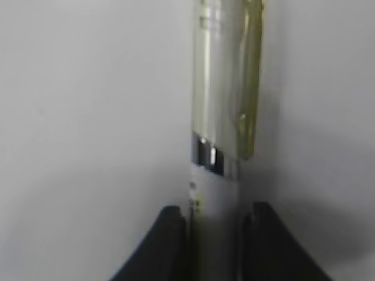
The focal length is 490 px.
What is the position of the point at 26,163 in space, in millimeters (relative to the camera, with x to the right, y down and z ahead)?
(-40, 6, 127)

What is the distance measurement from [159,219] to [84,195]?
0.03m

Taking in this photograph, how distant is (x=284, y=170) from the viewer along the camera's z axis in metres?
0.12

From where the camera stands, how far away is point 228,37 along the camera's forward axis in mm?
107

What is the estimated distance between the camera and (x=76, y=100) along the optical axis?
0.12 metres

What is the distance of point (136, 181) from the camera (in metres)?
0.12

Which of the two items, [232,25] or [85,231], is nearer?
[232,25]

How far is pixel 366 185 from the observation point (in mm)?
118

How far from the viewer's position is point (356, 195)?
119 mm

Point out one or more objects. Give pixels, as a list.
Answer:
- clear-barrelled pen [220, 106]

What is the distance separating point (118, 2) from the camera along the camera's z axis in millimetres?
118

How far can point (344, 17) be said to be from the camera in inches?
4.44

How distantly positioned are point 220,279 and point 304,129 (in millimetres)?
40

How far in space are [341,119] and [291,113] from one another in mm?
12

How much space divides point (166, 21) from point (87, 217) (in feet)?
0.17

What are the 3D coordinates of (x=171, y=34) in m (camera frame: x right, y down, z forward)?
(-0.004, -0.025, 0.118)
